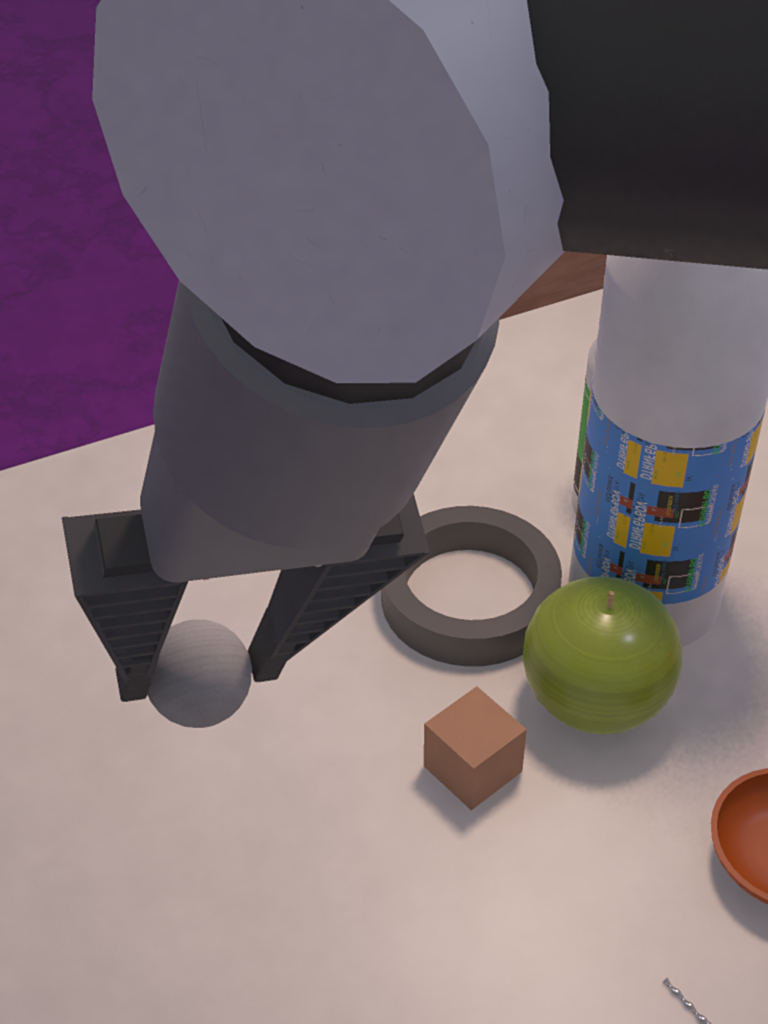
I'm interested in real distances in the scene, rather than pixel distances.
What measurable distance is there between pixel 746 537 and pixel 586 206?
2.274 ft

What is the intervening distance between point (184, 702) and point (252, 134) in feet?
1.051

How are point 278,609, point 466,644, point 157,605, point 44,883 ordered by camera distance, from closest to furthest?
1. point 157,605
2. point 278,609
3. point 44,883
4. point 466,644

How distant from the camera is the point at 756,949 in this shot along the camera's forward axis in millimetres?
714

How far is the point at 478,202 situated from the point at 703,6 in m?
0.043

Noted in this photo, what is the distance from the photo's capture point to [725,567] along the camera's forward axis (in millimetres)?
822

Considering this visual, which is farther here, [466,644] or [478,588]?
[478,588]

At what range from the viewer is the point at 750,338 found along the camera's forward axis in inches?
27.22

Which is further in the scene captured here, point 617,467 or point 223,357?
point 617,467

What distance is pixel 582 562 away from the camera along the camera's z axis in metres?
0.832

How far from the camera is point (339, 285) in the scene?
0.257 m

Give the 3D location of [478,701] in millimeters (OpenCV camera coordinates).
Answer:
(49, 97, 773)

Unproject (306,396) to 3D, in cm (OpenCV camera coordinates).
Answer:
(-1.6, -2.5, 31.9)

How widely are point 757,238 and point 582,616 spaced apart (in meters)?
0.543

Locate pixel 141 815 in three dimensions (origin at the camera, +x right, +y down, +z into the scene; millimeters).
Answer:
(-124, 155, 769)

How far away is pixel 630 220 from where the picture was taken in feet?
0.786

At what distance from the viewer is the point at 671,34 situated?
219mm

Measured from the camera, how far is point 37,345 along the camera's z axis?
2.160 m

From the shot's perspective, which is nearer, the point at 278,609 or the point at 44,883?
the point at 278,609

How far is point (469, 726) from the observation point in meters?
0.762

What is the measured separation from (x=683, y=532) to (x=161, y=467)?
17.16 inches

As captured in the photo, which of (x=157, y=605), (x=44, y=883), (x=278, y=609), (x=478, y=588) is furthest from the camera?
(x=478, y=588)

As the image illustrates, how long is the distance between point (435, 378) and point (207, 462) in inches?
2.49
